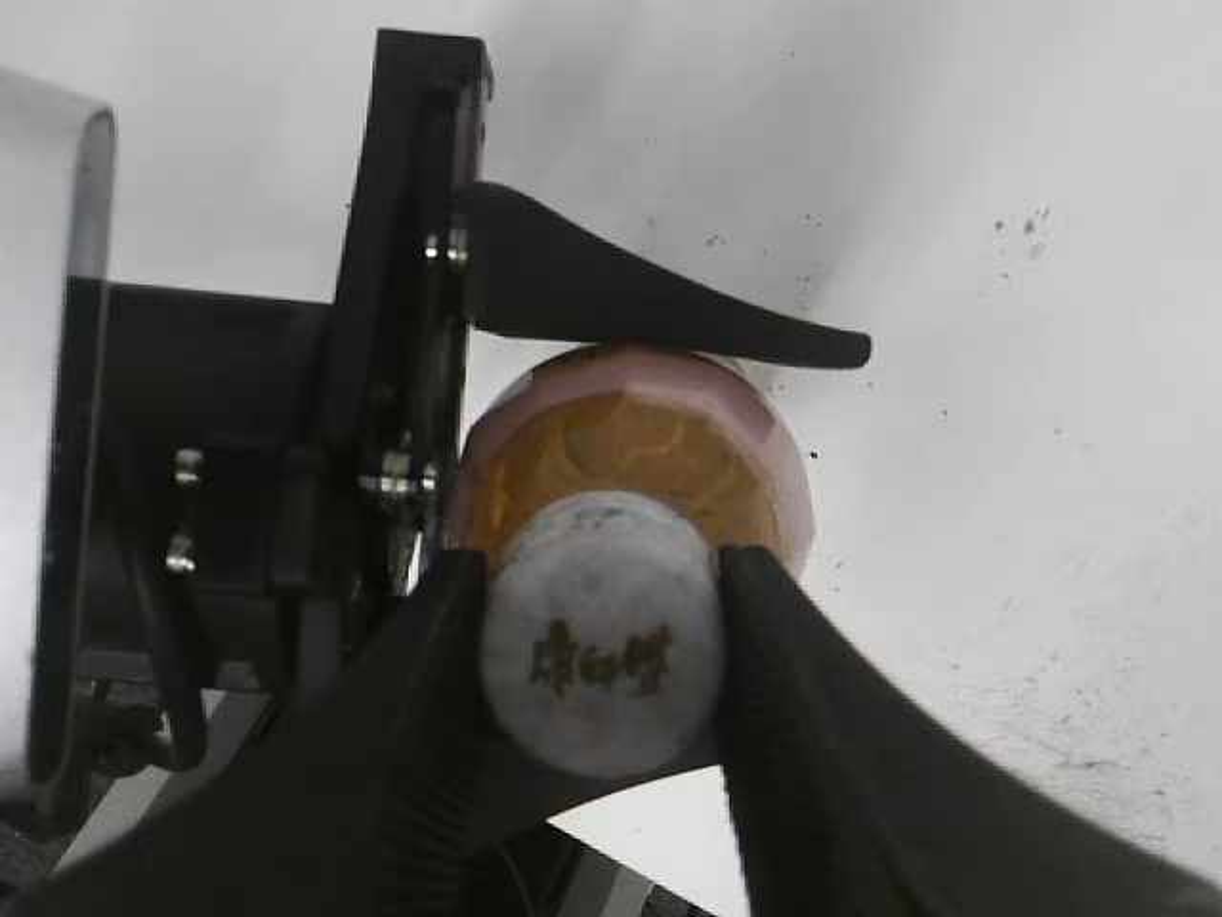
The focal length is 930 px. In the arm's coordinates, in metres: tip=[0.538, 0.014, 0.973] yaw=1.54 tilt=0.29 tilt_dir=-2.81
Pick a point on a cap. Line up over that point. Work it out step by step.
Cap: at (598, 633)
Going straight down, the gripper lands at: (606, 619)
Offset right in the picture ≈ 0.002 m
Offset up in the picture ≈ 0.007 m
Picture right, in the arm's axes = (cos(yaw), sin(yaw)) = (cos(1.54), sin(1.54)) = (0.031, 1.000)
Picture up, in the arm's axes = (-sin(yaw), cos(yaw)) = (-1.000, 0.031)
Move = offset right × picture right + offset up × picture up = 0.002 × (0.031, 1.000) + 0.007 × (-1.000, 0.031) = (-0.007, 0.002) m
New position = tip + move = (0.538, 0.014) + (-0.007, 0.002) = (0.531, 0.016) m
Distance to move = √((-0.007)² + 0.002²) = 0.007 m
Lined up already (within 0.02 m)? 0.007 < 0.02, so yes
